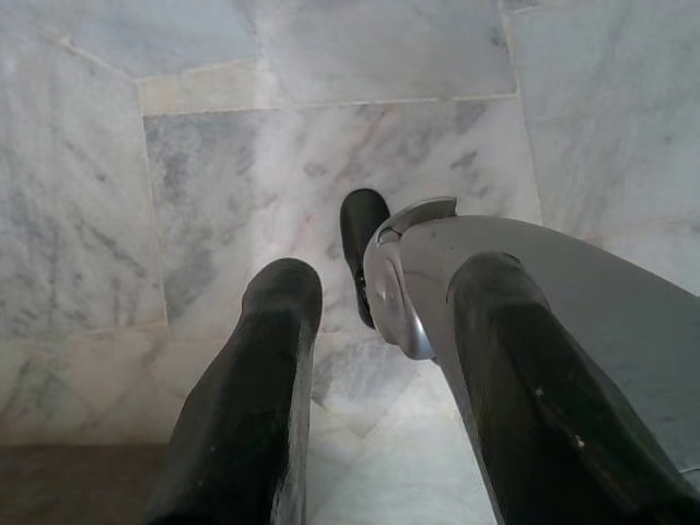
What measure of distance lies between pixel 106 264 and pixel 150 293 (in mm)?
72

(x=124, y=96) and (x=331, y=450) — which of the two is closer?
(x=124, y=96)

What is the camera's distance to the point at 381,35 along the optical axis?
0.572 metres

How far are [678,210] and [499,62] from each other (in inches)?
13.27

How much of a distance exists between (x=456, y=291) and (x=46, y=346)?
2.338ft

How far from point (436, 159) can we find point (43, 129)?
53.0cm

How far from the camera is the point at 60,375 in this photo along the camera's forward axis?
63.7cm

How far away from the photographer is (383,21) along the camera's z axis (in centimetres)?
56.9

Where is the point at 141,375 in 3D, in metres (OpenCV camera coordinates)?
(-0.310, 0.161, 0.641)

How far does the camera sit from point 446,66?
582 millimetres

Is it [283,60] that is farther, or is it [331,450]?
[331,450]

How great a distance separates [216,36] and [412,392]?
1.831 ft

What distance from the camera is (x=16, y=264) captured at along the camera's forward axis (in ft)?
1.985

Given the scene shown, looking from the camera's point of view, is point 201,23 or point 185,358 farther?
point 185,358

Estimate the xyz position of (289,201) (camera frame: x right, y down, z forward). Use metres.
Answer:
(-0.087, -0.088, 0.604)

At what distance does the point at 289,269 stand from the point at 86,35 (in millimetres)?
638

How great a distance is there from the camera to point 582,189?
61.9 centimetres

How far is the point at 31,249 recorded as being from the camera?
602 millimetres

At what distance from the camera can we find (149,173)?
1.938 feet

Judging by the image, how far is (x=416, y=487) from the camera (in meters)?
0.682

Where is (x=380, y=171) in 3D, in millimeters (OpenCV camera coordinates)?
(37, -130, 602)
